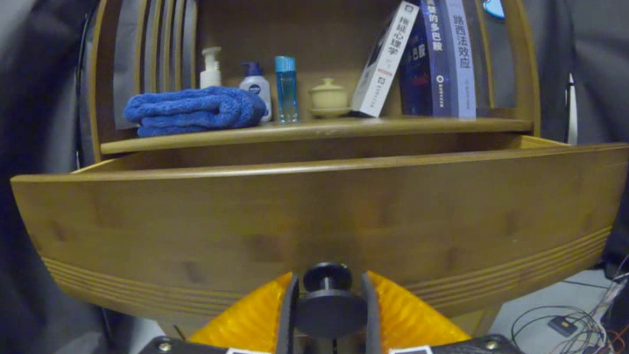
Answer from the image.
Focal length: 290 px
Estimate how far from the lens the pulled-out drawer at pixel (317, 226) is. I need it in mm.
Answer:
152
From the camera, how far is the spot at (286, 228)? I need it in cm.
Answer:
15.3
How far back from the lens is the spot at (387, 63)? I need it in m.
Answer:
0.424
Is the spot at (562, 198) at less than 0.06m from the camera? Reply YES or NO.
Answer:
NO.
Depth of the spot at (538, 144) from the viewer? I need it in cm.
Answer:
24.2
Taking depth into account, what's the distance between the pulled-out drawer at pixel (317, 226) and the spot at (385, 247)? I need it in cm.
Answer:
4.1
